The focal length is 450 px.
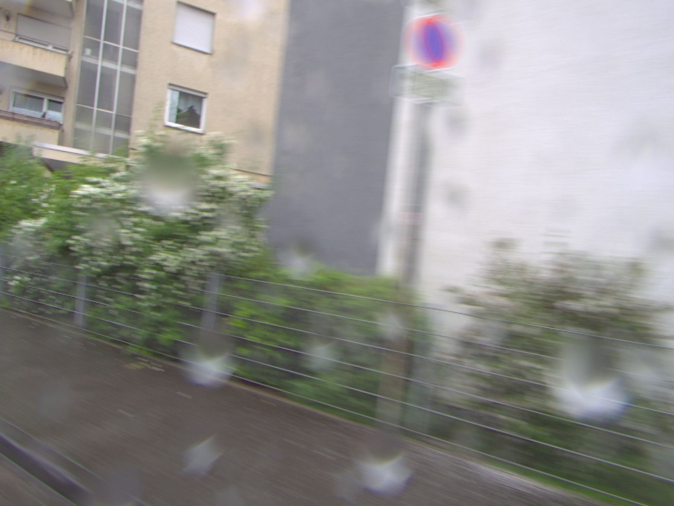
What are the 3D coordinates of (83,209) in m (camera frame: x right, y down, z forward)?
(-3.17, -0.52, 5.69)

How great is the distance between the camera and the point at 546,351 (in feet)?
11.5

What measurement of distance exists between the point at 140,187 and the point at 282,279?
2.11 metres

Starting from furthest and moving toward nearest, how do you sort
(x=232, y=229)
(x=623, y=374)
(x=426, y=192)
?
(x=426, y=192) → (x=232, y=229) → (x=623, y=374)

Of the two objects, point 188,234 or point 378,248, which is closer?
point 188,234

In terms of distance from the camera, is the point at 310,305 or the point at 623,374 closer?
the point at 623,374

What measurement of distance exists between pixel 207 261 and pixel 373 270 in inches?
90.7

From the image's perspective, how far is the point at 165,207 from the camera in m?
6.03

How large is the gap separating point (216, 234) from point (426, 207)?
8.75ft

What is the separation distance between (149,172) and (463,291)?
4231 millimetres

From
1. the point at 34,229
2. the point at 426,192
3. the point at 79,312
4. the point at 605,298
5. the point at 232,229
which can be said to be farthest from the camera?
the point at 34,229

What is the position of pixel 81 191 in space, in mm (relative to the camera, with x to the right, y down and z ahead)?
(-3176, -732, 5671)

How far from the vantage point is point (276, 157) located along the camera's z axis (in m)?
7.25

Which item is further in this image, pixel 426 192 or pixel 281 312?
pixel 426 192

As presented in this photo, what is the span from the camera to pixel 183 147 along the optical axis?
16.1m

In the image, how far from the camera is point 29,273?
7.45 metres

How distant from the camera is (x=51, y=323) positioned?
681 centimetres

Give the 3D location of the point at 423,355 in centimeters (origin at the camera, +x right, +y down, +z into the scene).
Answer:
(85, 96, 435)

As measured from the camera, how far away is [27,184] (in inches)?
345

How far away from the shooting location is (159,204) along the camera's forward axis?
597 centimetres

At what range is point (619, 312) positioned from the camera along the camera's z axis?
348 centimetres

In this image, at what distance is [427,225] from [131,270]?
3.85 m

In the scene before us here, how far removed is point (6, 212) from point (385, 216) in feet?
23.1
